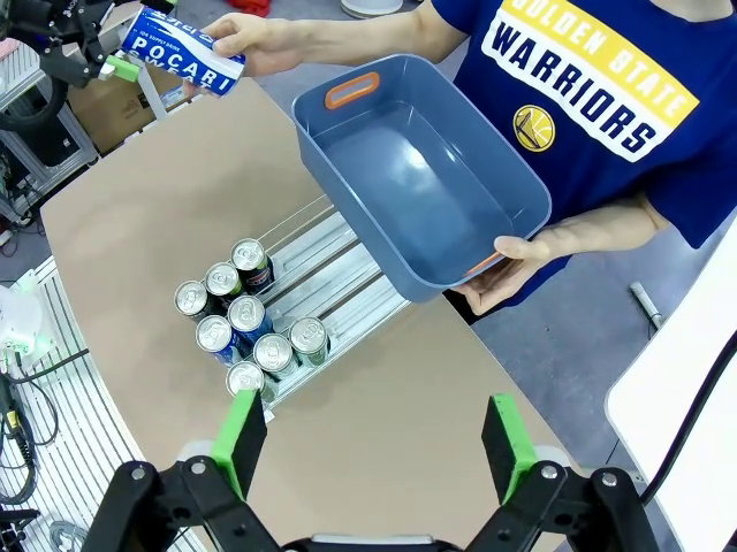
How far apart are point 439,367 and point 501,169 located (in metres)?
0.353

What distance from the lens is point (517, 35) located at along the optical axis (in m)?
0.424

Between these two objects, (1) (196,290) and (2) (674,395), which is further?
(2) (674,395)

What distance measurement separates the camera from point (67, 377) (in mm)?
747

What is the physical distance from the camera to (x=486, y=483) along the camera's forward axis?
62.1 centimetres

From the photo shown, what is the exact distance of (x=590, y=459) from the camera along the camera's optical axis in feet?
5.013

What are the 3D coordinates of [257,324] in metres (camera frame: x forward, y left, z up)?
(0.548, 0.150, -0.054)

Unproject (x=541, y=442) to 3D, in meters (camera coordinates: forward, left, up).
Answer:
(0.649, -0.305, -0.276)

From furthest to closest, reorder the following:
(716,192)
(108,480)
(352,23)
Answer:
(108,480) → (352,23) → (716,192)

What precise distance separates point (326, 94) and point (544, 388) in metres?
1.563

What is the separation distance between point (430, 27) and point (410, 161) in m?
0.214

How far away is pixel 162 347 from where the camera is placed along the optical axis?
663 millimetres

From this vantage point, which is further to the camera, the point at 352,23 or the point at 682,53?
the point at 352,23

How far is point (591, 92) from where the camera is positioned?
0.398 m

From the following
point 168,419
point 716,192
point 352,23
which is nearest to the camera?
point 716,192

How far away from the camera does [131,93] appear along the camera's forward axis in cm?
158.9

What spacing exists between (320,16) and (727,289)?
8.169 ft

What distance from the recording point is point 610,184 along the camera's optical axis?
463 mm

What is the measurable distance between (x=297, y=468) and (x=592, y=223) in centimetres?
56.3

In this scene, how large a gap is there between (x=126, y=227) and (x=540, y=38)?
2.584ft

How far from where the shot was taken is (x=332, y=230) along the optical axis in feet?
2.467

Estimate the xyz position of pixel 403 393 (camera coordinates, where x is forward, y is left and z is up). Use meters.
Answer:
(0.665, -0.059, -0.179)
